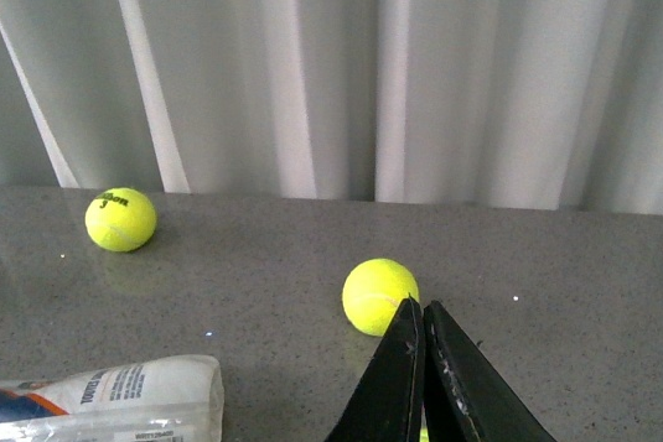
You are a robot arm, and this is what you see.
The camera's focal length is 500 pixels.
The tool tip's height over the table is 10 inches.
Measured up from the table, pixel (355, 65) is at 7 inches.
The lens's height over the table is 13 inches.
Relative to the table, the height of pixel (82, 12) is 9 inches.
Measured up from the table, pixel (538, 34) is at 9 inches.
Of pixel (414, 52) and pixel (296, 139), pixel (414, 52) is higher.
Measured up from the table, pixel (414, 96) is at 6 inches.
